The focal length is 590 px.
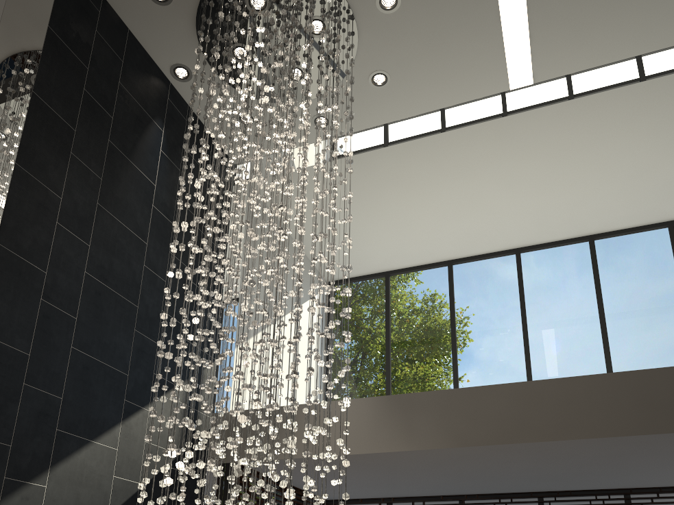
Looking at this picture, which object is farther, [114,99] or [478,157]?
[478,157]

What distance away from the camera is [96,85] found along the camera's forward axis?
15.5 feet

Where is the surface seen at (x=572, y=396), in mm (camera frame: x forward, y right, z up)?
(4401, 1799, -1080)

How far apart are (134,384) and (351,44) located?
10.3 ft

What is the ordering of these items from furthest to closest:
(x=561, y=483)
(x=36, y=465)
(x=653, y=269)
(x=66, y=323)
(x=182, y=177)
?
(x=653, y=269) → (x=561, y=483) → (x=182, y=177) → (x=66, y=323) → (x=36, y=465)

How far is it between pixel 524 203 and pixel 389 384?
2.67m

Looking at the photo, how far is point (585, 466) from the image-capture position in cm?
497

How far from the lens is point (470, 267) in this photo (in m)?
7.95

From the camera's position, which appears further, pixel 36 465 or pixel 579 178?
pixel 579 178

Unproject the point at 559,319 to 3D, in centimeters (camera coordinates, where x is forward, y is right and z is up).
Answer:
(714, 268, -80)

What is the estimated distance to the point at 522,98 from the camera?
229 inches

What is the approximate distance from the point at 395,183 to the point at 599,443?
3.58 meters

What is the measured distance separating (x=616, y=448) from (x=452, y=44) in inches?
138

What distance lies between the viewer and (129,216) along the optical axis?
15.5 ft

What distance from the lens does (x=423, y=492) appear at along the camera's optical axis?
6278 millimetres

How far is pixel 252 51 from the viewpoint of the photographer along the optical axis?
5449 millimetres

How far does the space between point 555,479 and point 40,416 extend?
465 centimetres

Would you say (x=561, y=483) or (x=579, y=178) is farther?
(x=579, y=178)

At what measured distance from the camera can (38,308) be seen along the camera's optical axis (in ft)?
11.9

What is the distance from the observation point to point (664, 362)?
6461mm

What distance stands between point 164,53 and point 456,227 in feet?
12.4

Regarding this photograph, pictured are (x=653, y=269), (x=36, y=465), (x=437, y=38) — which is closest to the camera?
(x=36, y=465)

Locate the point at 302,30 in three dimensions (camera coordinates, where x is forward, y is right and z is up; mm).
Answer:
(5275, -280, 1717)
